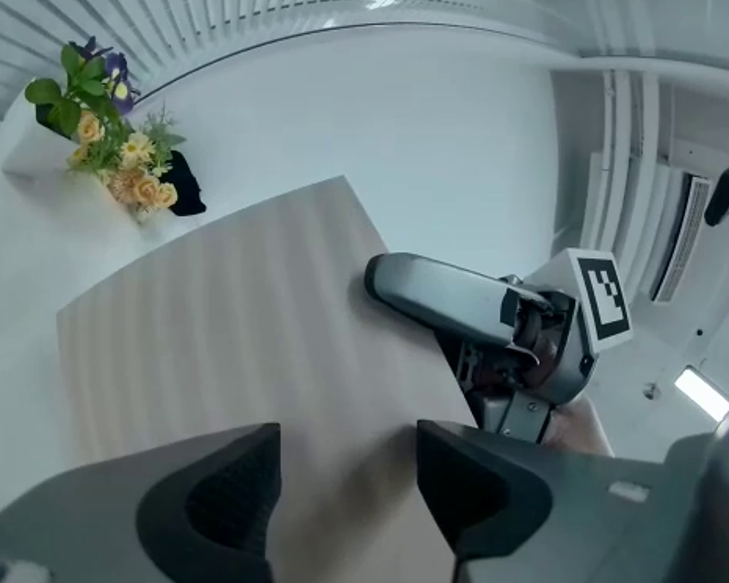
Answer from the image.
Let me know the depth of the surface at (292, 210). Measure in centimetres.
Roughly 14.2 centimetres.

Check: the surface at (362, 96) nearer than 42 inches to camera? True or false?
true

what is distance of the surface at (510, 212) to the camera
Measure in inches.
I'd say 45.4 inches.

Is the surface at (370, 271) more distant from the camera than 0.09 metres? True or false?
true

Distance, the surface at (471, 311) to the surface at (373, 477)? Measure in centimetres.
They're about 9.5 centimetres apart.

